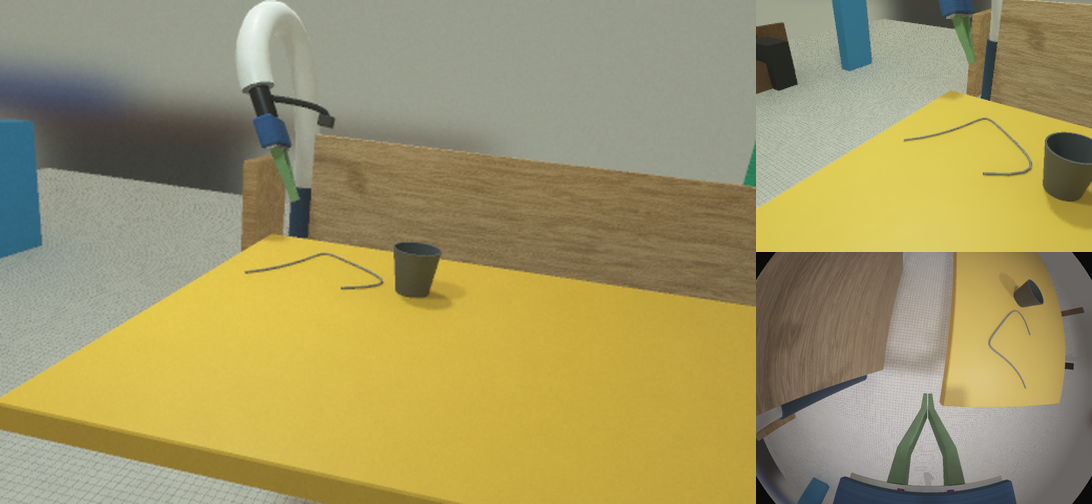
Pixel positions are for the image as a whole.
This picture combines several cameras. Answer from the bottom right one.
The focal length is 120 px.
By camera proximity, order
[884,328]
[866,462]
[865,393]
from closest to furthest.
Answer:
1. [884,328]
2. [865,393]
3. [866,462]

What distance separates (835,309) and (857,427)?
1215mm

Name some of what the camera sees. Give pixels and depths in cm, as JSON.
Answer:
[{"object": "cup", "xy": [1027, 296], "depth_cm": 18.4}]

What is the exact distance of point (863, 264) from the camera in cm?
26.0

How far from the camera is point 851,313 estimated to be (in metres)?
0.33

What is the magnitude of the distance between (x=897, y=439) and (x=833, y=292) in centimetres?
130.6

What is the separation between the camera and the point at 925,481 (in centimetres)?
111.0

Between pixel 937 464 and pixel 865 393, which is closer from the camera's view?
pixel 865 393

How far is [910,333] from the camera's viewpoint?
1.05m

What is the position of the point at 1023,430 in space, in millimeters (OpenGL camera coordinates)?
(1715, -909, -1445)

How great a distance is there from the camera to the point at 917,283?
3.219 feet

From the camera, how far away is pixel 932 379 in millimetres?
1125

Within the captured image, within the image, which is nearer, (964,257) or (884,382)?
(964,257)

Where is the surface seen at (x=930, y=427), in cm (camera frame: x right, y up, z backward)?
(6.3, -51.6, -118.5)

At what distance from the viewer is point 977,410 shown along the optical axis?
1.24 m

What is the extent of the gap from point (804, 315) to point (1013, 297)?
1.739 feet

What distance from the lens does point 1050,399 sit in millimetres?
313

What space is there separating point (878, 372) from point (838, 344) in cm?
77.5
